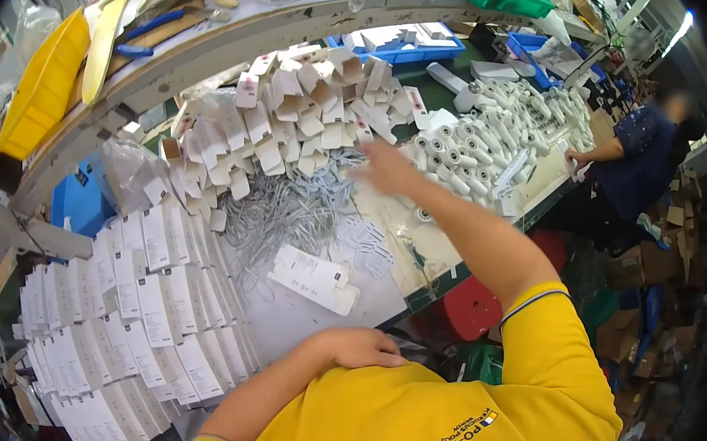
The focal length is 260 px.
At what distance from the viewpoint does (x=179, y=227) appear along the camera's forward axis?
1.420 feet

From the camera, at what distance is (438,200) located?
0.376 m

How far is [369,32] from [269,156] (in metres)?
0.629

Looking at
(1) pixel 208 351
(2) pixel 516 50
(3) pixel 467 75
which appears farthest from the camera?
(2) pixel 516 50

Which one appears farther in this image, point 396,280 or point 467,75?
point 467,75

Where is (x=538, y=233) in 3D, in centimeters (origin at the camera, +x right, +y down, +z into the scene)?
(89.3, 6.0, 103.6)

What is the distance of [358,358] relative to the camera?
35.9 cm

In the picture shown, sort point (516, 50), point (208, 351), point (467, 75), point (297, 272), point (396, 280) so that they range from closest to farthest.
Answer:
point (208, 351) < point (297, 272) < point (396, 280) < point (467, 75) < point (516, 50)

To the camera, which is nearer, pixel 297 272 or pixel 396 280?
pixel 297 272

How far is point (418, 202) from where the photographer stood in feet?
1.300

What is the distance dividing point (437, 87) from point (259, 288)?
34.70 inches

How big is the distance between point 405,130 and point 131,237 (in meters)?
0.787

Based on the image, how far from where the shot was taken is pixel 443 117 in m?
0.777

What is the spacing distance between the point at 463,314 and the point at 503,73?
1.069 meters

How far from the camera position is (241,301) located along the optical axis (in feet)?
1.964

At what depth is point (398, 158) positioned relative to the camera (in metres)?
0.424

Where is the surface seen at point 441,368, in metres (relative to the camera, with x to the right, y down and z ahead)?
(0.171, 0.284, 0.425)

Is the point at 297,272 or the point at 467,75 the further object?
the point at 467,75

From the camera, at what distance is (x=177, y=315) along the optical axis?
0.353 m

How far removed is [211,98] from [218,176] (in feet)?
0.997

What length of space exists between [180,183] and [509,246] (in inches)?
24.50

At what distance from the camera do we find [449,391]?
24.1 cm

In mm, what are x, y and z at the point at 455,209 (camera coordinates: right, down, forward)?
(146, -16, 357)
